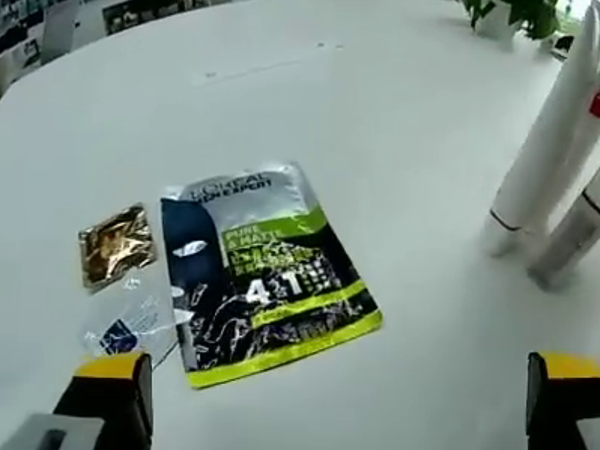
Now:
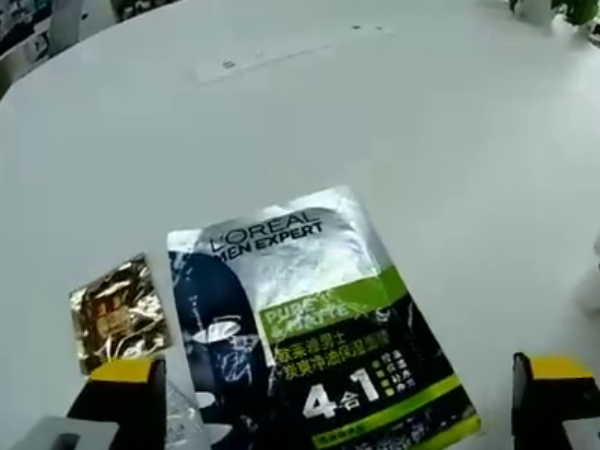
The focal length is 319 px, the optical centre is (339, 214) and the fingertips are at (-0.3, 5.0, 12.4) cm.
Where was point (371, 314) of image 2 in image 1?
[300, 237]
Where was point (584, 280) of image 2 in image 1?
[484, 228]
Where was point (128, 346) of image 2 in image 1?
[124, 263]
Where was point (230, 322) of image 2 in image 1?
[200, 241]
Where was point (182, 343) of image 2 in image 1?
[165, 256]
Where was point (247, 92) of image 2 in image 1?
[224, 96]
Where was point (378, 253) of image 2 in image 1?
[310, 200]
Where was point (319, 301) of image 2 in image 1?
[264, 227]
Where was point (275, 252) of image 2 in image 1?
[237, 197]
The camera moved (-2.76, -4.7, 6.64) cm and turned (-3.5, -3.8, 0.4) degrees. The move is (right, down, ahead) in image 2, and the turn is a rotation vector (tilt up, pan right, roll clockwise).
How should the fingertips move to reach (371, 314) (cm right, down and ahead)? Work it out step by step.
Same point in image 1: (300, 237)
Lens distortion: small
With the camera's turn undone = (300, 237) rotated by (3.5, 3.8, -0.4) degrees = (322, 218)
Parallax in y = 218 - 314 = -96 px
Pixels from centre = 218 - 214 = 4 px
Depth = (focal length · move down - pixels from centre · move ahead) / parallax = (319 · (-4.7) - 4 · 6.64) / (-96) = (-1499.3 - 26.56) / (-96) = -1525.86 / (-96) = 15.9 cm
Right of the camera ≈ 1.7 cm
Down from the camera ≈ 5.2 cm
From the fingertips = (right, down, depth) - fingertips = (1.7, 5.2, 15.9) - (-0.3, 5.0, 12.4) = (2.0, 0.2, 3.5) cm
Is that point where the fingertips would close? no
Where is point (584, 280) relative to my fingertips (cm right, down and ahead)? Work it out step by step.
Same point in image 1: (484, 228)
Lens distortion: too large to triangulate
Depth by eye ≈ 15.5 cm
Right of the camera ≈ 15.6 cm
Down from the camera ≈ 4.2 cm
From the fingertips = (right, down, depth) - fingertips = (15.6, 4.2, 15.5) - (-0.3, 5.0, 12.4) = (15.9, -0.8, 3.1) cm
Is that point where the fingertips would close? no
